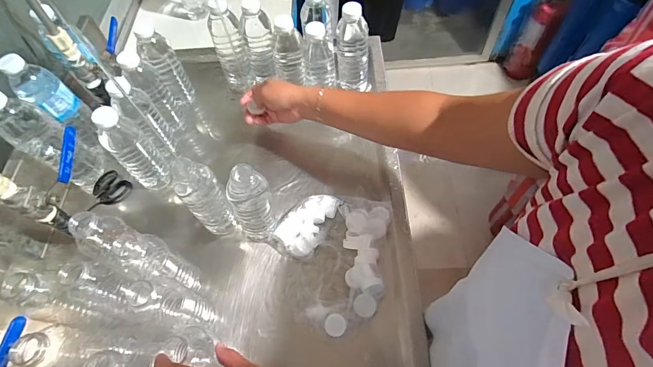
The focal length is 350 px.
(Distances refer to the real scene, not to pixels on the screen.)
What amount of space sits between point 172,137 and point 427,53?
182.6 cm

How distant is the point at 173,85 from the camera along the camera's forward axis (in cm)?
65.3

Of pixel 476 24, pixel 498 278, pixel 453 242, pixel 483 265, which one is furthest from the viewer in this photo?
pixel 476 24

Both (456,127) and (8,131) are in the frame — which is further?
(8,131)

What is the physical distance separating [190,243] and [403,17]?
208.1 centimetres

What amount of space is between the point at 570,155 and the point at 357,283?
12.94 inches

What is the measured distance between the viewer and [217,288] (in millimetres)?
548

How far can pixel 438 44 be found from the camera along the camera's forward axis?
210.1 centimetres

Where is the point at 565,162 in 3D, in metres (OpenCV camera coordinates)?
(0.193, -0.017, 0.283)

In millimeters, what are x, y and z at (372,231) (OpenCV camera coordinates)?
(72, 76, 555)

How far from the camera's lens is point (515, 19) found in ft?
5.572

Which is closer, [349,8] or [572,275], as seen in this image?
[572,275]

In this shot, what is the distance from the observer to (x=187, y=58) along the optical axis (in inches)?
30.85

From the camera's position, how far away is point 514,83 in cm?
181.9

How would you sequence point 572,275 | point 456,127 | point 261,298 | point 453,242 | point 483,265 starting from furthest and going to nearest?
point 453,242 > point 261,298 > point 456,127 > point 483,265 > point 572,275

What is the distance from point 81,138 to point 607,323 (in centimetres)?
74.3

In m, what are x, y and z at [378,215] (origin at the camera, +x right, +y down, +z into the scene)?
(0.085, 0.052, 0.567)

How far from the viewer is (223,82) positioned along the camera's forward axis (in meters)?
0.747

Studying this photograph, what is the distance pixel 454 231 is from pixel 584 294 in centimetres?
133.8

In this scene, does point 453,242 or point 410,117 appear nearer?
point 410,117

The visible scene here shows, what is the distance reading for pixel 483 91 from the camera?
1867 millimetres

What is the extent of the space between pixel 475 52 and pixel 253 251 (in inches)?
73.96

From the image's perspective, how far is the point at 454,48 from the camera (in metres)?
2.095
